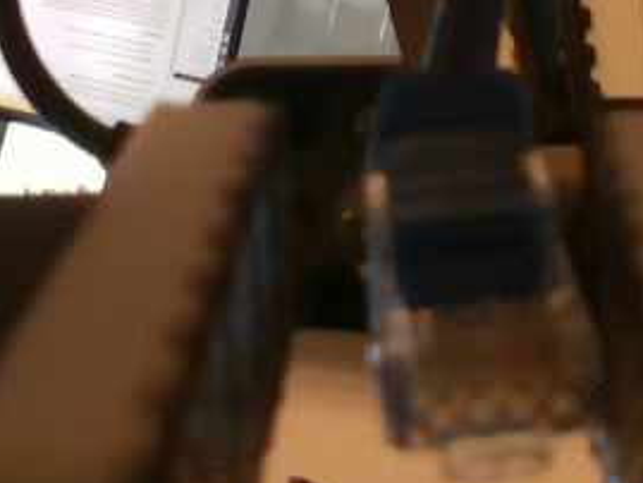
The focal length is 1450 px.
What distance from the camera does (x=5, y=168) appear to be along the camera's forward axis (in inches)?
95.59

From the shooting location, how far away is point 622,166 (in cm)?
10.0

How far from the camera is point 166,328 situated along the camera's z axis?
84 millimetres

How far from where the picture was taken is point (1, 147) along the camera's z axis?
7.949 feet

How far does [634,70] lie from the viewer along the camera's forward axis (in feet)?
0.611

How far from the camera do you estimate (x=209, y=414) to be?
0.298 feet

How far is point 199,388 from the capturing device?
8.4 cm

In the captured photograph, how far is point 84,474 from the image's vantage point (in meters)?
0.077

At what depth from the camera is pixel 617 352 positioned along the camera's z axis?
3.80 inches

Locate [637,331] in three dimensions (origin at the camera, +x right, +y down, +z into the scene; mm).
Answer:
(20, 6, 89)

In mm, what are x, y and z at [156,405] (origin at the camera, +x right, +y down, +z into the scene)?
(-9, 8, 78)

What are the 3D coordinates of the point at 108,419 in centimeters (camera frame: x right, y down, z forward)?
(-1.1, 0.9, 7.8)
